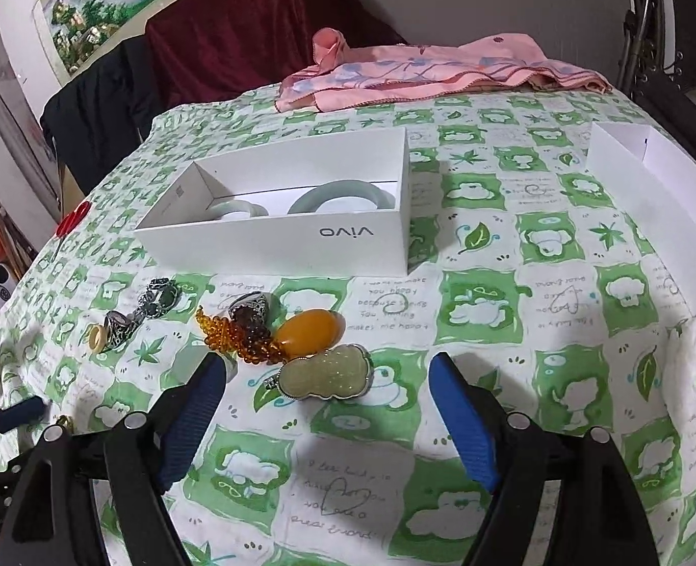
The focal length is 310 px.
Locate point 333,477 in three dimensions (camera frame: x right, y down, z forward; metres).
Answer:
(-0.004, 0.077, 0.107)

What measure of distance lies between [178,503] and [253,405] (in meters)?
0.064

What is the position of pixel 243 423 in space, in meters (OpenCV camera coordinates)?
(-0.047, 0.065, 0.128)

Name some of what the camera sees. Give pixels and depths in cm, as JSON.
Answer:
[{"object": "white box", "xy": [277, 233], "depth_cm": 15.9}, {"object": "pale jade pendant", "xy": [326, 371], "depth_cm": 13.9}]

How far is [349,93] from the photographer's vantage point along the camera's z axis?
338 mm

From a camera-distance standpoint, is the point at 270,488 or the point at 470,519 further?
the point at 270,488

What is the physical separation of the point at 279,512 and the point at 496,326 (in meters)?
0.125

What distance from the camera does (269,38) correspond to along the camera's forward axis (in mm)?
446

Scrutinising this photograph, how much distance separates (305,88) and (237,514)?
51.0 cm

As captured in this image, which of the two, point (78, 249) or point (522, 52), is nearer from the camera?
point (78, 249)

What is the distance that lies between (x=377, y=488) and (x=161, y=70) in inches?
32.95

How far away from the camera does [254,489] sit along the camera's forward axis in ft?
0.348

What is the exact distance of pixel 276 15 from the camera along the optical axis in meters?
0.406

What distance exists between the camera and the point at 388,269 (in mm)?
164

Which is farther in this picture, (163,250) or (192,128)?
(192,128)

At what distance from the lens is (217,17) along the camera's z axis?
416 mm

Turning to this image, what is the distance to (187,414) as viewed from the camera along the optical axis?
0.076m

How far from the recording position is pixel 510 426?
0.232 ft
